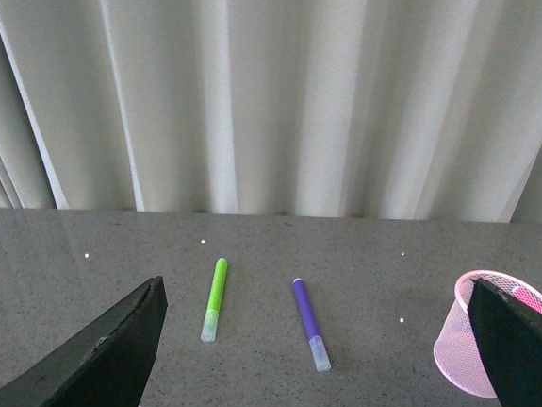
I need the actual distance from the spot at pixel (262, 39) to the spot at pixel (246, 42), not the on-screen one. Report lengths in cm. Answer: about 2.3 cm
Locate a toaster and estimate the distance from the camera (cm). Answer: I can't tell, because I don't see any toaster.
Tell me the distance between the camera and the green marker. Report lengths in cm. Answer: about 46.9 cm
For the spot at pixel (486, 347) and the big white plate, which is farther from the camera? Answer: I'd need a view that shows the big white plate, and this one doesn't.
